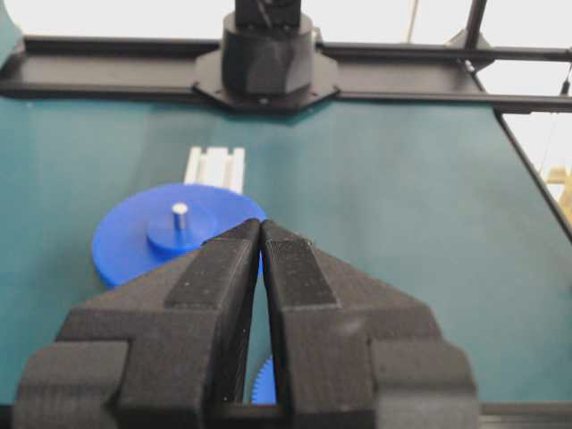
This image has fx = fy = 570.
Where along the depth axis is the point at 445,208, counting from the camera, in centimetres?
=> 60.7 cm.
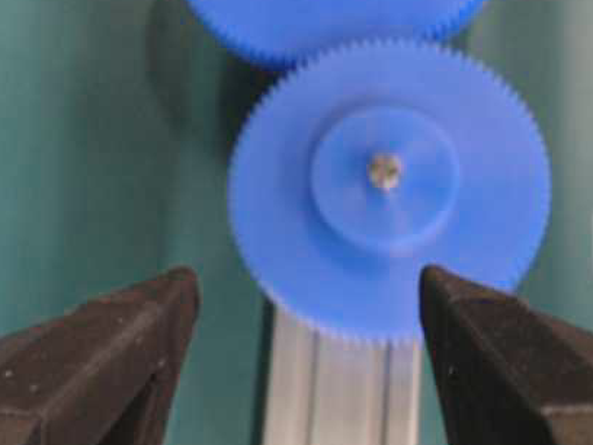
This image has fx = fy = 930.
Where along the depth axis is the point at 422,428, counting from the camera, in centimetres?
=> 36.9 cm.
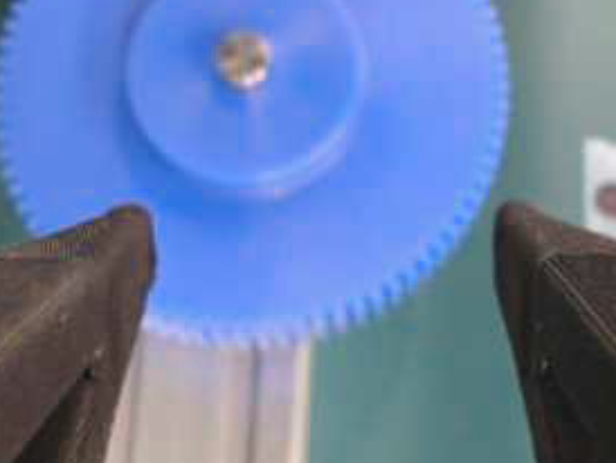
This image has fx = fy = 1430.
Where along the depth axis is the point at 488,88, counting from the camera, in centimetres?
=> 32.9 cm.
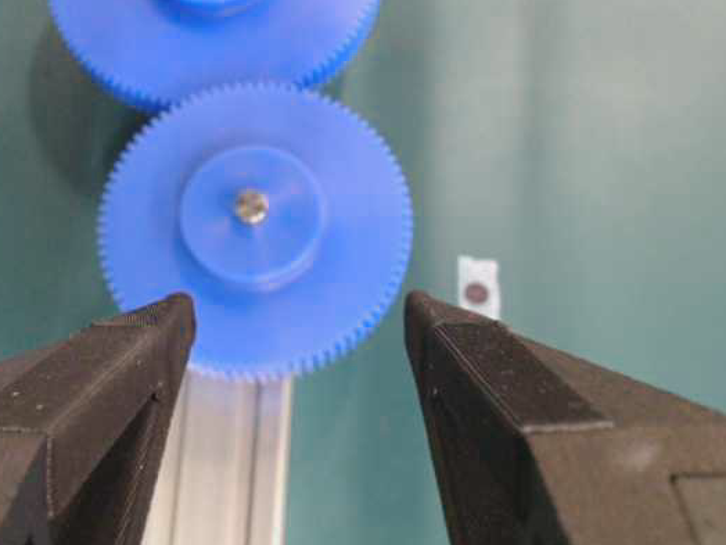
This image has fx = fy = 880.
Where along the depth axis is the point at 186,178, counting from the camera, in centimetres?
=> 34.0 cm.
